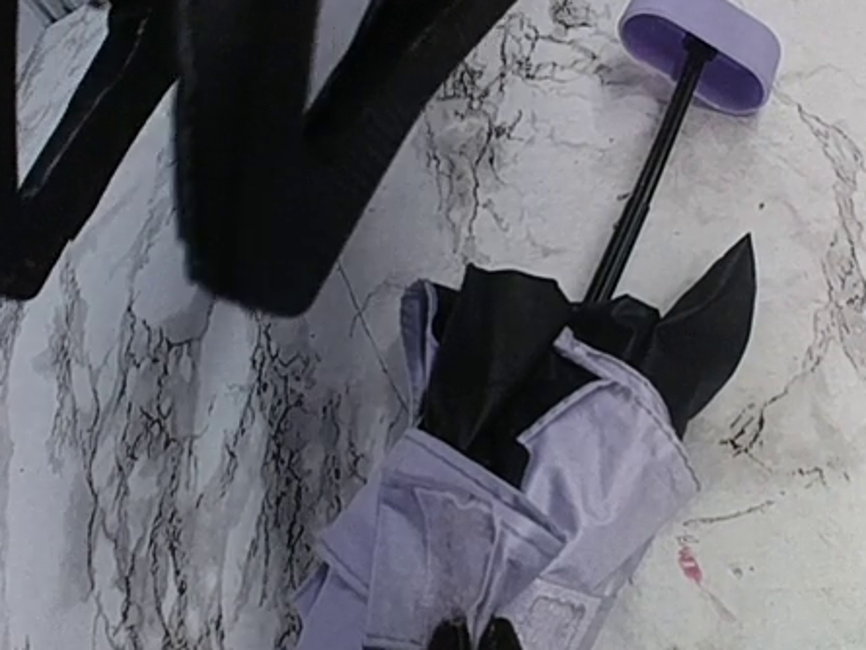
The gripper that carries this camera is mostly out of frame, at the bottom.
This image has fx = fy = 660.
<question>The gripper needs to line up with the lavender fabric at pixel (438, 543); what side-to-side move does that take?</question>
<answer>From here, 0.006 meters left.</answer>
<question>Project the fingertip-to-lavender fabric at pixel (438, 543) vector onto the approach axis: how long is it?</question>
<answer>About 0.011 meters along the axis.</answer>
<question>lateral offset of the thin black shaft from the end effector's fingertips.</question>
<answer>It's 0.071 meters right.</answer>
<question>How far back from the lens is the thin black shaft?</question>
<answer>Close to 0.186 meters.</answer>
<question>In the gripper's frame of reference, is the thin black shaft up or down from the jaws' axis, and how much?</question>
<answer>0.081 meters up in the wrist view.</answer>
